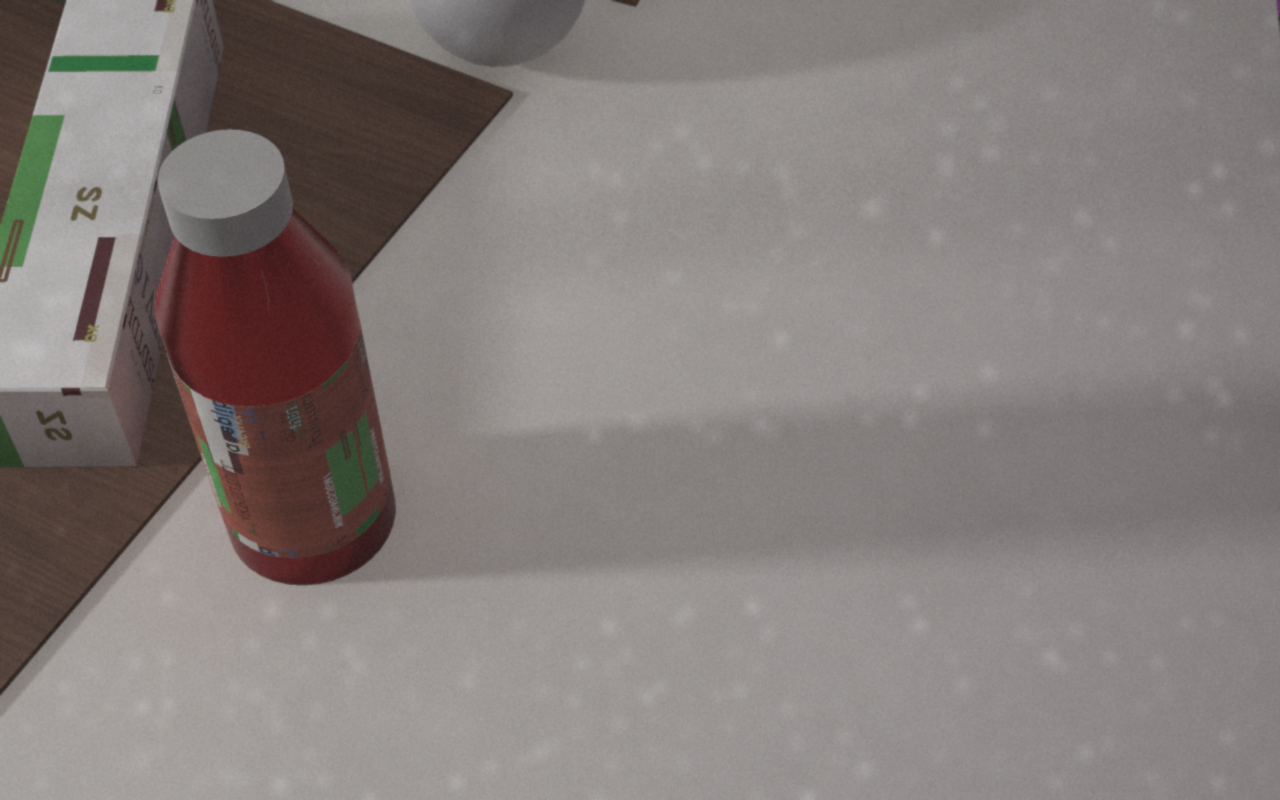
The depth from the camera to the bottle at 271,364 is 44.8cm.
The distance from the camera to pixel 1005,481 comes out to 54.8cm.
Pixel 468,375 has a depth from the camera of 57.5cm.
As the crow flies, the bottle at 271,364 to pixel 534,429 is 12.9cm.
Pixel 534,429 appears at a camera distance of 56.1cm.
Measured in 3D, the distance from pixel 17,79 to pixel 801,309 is 30.3cm.
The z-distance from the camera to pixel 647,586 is 52.6cm.
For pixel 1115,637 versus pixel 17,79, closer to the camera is pixel 1115,637.
